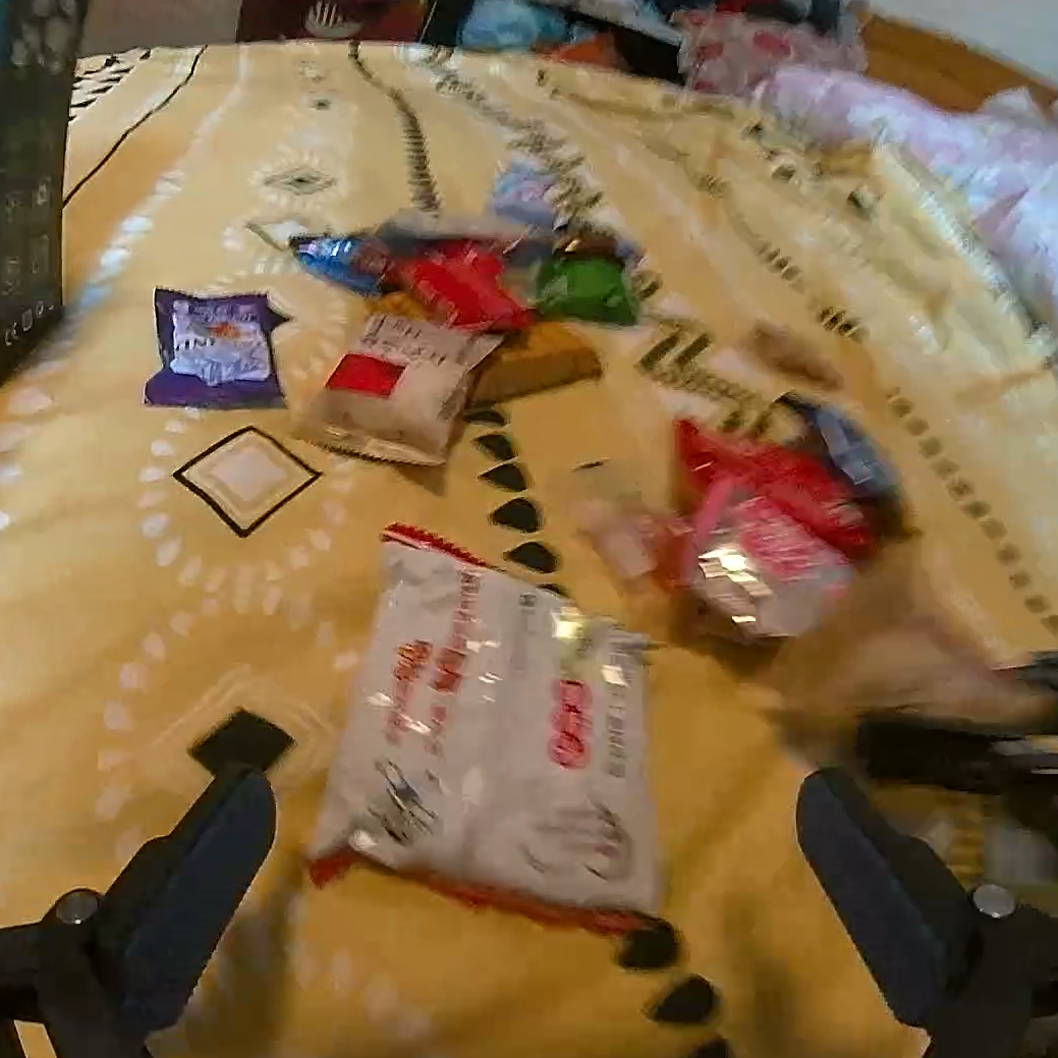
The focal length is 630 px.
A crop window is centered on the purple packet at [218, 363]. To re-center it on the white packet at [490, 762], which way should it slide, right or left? right
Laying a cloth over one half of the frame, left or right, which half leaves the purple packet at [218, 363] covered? left
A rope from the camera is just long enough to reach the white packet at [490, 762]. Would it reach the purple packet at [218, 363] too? no
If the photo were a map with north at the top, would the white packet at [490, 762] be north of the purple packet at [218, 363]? no
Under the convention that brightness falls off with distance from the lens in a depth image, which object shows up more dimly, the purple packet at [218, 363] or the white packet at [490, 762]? the purple packet
